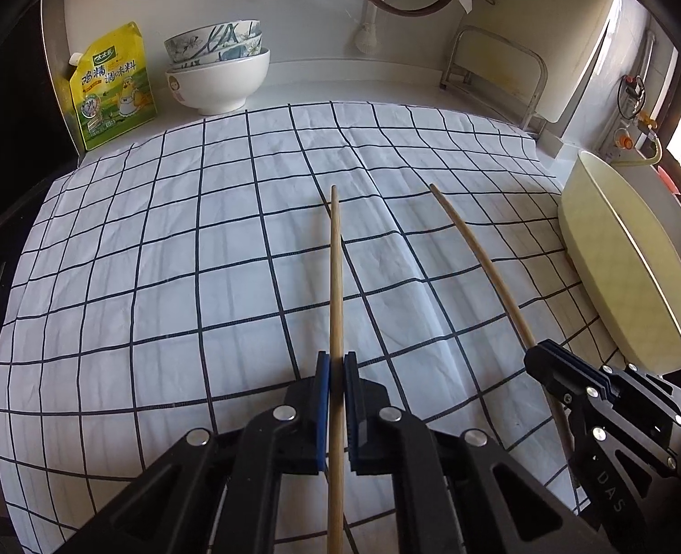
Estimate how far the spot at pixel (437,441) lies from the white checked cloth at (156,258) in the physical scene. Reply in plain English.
The estimated distance from the spot at pixel (437,441) to the white checked cloth at (156,258) is 188 mm.
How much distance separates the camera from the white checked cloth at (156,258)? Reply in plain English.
The white checked cloth at (156,258) is at a depth of 157 mm.
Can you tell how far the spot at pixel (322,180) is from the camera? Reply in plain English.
The estimated depth of the spot at pixel (322,180) from the camera is 213 mm.
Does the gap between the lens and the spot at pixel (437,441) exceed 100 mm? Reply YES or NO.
NO
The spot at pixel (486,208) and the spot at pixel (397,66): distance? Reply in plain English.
From the spot at pixel (486,208) to the spot at pixel (397,66) it is 378 mm.
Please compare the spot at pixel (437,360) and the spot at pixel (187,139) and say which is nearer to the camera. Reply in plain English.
Looking at the spot at pixel (437,360) and the spot at pixel (187,139), what sits nearer the lens is the spot at pixel (437,360).
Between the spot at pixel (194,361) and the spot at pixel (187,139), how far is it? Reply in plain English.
The direct distance between the spot at pixel (187,139) and the spot at pixel (194,361) works out to 228 mm.
